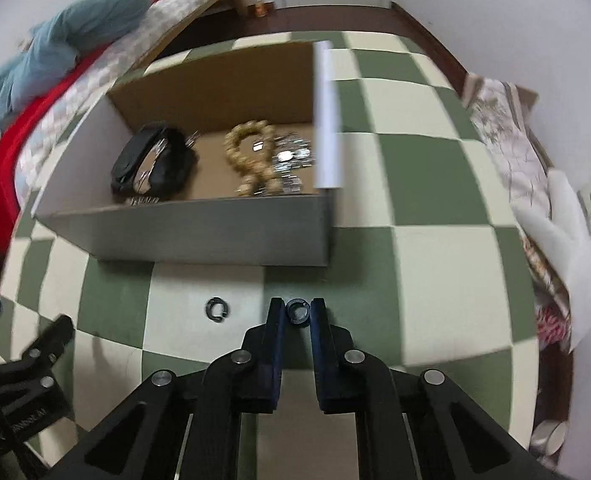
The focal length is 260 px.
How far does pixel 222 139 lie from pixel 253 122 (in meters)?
0.029

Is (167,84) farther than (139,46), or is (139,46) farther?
(139,46)

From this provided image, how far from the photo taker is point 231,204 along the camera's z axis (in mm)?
86

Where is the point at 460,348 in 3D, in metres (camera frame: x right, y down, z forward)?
(0.092, 0.061, 0.114)

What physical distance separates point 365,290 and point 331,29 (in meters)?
1.683

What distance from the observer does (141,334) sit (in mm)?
136

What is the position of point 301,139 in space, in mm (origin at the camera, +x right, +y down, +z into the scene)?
(4, -74, 181)

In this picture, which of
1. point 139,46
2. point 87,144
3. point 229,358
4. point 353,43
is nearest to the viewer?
point 229,358

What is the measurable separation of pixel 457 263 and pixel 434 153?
0.087 metres

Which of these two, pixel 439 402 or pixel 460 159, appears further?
pixel 460 159

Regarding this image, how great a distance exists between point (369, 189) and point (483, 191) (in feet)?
0.300

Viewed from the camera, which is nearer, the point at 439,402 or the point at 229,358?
the point at 439,402

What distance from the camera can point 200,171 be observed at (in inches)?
7.15

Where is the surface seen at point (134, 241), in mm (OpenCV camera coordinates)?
(-88, 1, 122)

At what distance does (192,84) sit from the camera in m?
0.155

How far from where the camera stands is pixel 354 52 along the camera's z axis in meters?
0.240

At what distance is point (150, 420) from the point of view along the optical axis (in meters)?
0.045

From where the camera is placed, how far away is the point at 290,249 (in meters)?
0.123

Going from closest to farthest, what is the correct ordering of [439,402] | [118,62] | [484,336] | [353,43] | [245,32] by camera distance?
1. [439,402]
2. [484,336]
3. [353,43]
4. [118,62]
5. [245,32]

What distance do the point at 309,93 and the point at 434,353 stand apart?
0.185 m

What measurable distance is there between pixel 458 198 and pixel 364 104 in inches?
4.42

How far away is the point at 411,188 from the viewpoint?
6.22 inches

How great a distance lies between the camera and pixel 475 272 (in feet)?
0.428
